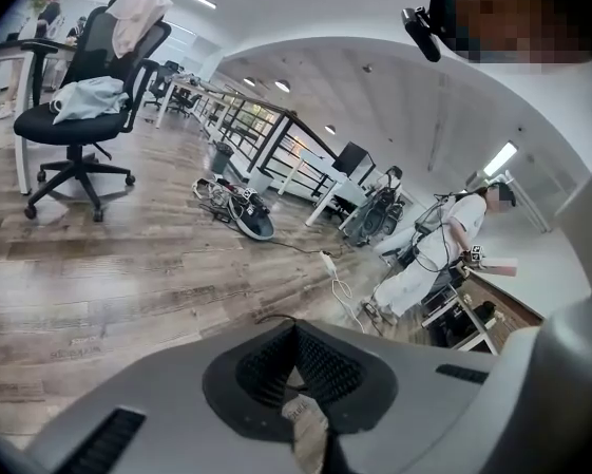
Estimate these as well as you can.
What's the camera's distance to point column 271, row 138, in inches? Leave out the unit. 69.7
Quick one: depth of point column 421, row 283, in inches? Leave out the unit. 38.8
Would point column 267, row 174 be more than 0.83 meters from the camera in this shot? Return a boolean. true
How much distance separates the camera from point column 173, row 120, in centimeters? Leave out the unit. 224.7
